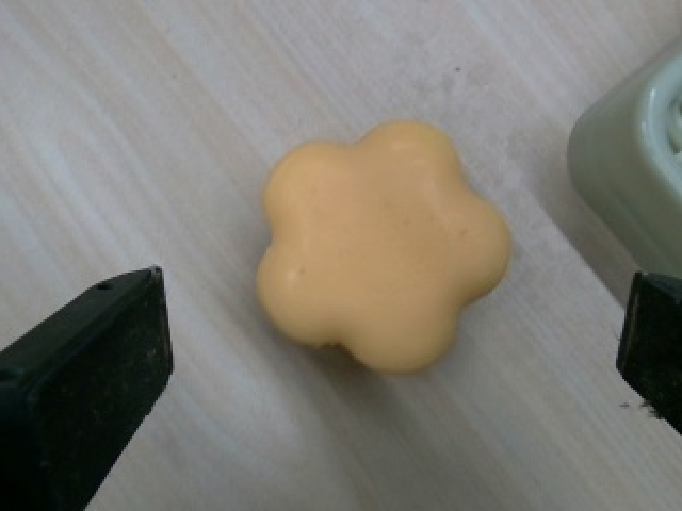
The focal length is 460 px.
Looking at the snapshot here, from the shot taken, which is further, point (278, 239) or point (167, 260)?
point (167, 260)

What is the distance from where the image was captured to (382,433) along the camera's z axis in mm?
140

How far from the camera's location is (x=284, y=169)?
0.373 ft

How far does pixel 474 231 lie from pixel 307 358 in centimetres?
6.4

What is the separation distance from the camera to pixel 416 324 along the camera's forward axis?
109 mm

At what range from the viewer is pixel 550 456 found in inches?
5.50

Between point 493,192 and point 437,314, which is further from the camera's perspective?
point 493,192

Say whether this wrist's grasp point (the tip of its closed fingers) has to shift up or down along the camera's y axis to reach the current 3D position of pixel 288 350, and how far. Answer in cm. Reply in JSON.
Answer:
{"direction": "down", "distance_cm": 2.2}

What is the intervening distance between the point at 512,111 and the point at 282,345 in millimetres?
103

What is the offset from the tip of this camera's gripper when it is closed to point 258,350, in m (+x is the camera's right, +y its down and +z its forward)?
(-0.037, 0.022, 0.029)

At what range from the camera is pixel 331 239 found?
4.32 inches

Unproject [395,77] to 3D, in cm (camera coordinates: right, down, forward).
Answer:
(1.7, -5.6, 14.6)

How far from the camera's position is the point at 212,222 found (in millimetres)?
144

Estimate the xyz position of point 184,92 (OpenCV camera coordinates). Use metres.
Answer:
(-0.049, -0.051, 0.146)

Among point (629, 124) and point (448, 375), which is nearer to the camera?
point (629, 124)

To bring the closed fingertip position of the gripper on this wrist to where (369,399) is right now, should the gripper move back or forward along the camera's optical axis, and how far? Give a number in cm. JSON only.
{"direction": "forward", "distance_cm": 2.9}

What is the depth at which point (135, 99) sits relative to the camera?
0.146 meters

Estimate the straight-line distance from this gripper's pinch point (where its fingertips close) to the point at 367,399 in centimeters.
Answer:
4.7

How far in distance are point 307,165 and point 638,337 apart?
0.257ft

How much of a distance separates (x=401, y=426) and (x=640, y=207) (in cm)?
9.3

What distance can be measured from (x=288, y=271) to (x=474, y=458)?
8.4 cm

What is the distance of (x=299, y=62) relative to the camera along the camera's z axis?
14.6cm

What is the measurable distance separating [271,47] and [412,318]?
9.7 cm

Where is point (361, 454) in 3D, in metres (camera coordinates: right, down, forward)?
(0.006, 0.060, 0.140)

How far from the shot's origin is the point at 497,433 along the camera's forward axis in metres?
0.140
